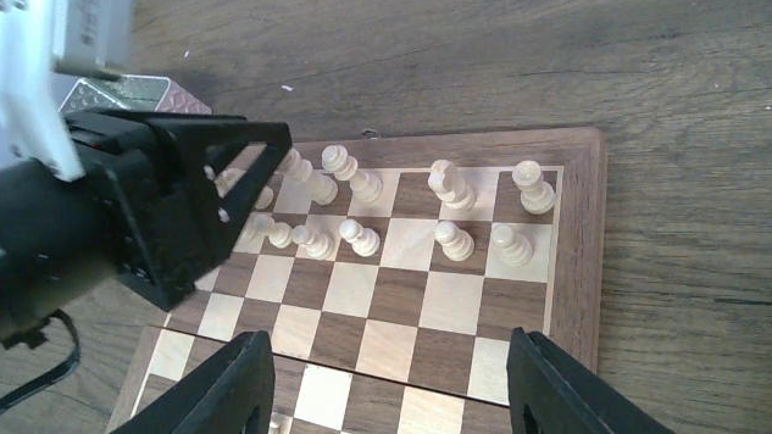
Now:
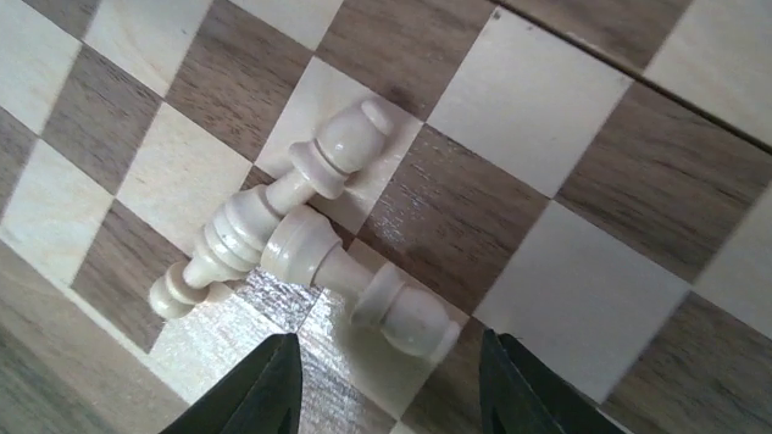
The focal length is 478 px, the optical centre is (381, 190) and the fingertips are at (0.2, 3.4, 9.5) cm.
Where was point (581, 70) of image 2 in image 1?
[336, 376]
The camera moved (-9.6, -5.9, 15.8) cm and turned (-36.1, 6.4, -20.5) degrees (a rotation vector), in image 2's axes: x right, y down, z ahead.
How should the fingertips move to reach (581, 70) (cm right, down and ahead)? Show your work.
In image 1: (336, 376)
Lens distortion: small
With the camera's turn undone = (336, 376) rotated by (36.1, -6.4, 20.5) degrees = (275, 32)
Disparity in x = 275 − 581 = -306 px
Pixels from centre = 275 − 381 = -106 px
Depth = (focal length × move right − pixels from centre × move ahead) / disparity = (478 × (-9.6) − (-106) × 15.8) / (-306) = (-4588.8 − (-1674.8)) / (-306) = -2914 / (-306) = 9.5 cm
Right of the camera = (x − centre x) × depth / focal length = (581 − 381) × 9.5 / 478 = 4.0 cm
Down from the camera = (y − centre y) × depth / focal length = (70 − 190) × 9.5 / 478 = -2.4 cm
From the fingertips = (right, down, depth) − fingertips = (4.0, -2.4, 9.5) − (0.2, 3.4, 9.5) = (3.8, -5.8, 0.0) cm
Between the fingers? no
